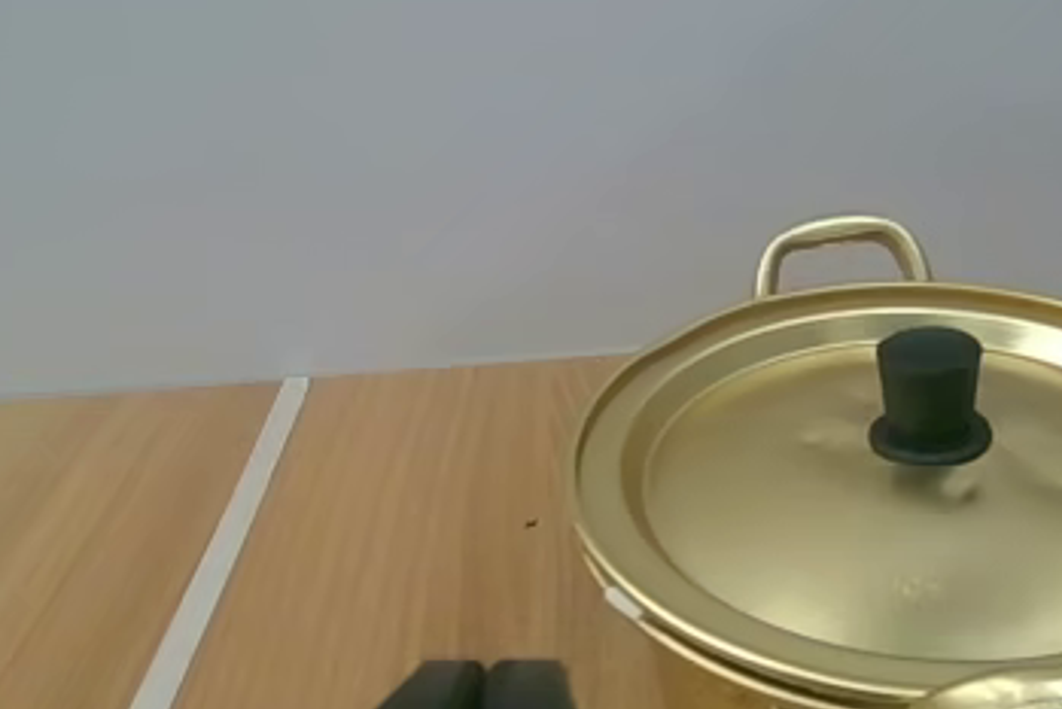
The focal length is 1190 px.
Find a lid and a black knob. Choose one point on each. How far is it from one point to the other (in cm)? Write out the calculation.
Lid: at (862, 491), depth ≈ 26.4 cm
Black knob: at (932, 424), depth ≈ 26.4 cm
Offset across the image ≈ 2.2 cm
Depth offset = 26.4 − 26.4 = 0.0 cm
Distance = √(offset across the image² + depth offset²) = √(2.2² + 0.0²) = 2.2 cm
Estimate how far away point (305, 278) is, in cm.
47.6
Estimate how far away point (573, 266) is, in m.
0.472
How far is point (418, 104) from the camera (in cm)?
43.6
